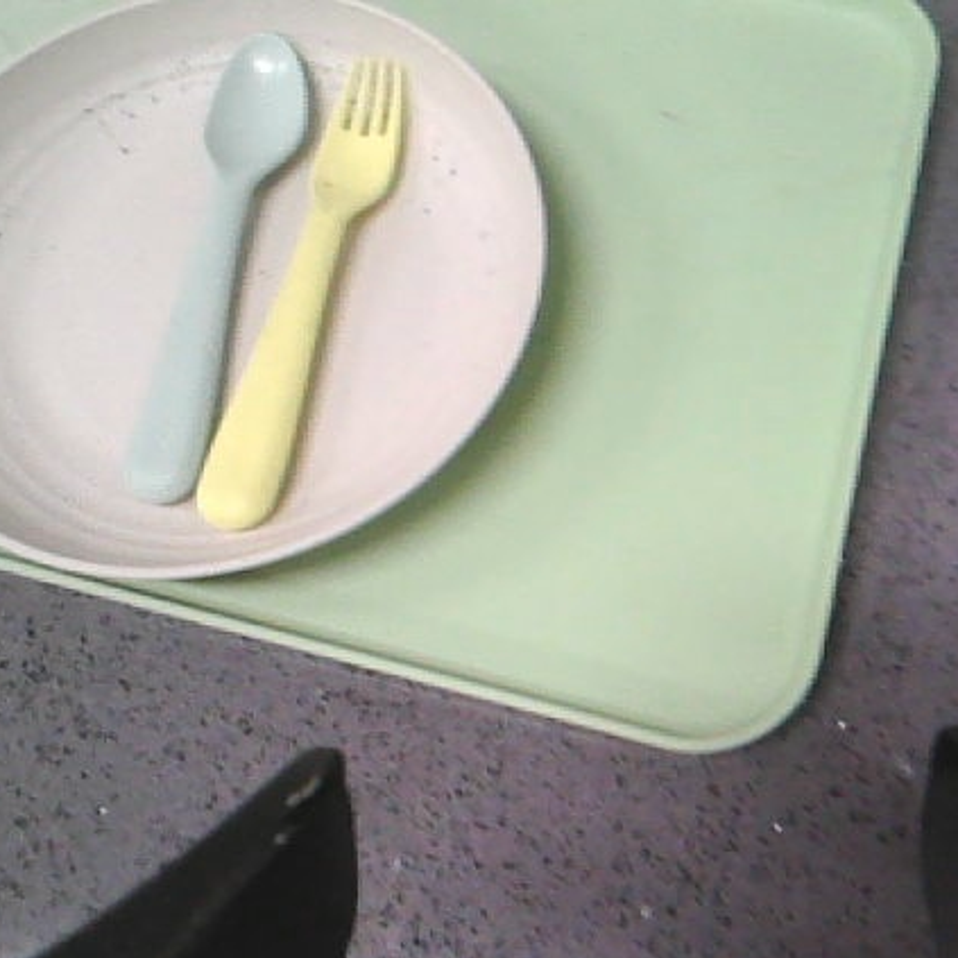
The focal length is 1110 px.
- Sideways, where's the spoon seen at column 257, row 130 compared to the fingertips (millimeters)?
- 125mm to the left.
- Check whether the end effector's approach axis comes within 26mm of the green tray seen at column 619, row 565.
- No.
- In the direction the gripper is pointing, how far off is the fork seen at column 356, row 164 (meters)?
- About 0.276m.
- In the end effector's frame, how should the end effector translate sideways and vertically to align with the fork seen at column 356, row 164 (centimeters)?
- 9.4cm to the left and 5.1cm up.
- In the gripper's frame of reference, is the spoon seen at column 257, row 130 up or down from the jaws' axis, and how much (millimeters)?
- 61mm up.
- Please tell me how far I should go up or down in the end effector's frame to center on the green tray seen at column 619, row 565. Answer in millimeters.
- 52mm down.
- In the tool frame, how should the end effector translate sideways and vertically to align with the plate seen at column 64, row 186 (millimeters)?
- 187mm to the left and 44mm up.
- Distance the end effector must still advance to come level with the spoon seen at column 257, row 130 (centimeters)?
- About 28.0cm.
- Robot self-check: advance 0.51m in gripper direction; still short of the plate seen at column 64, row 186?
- No.
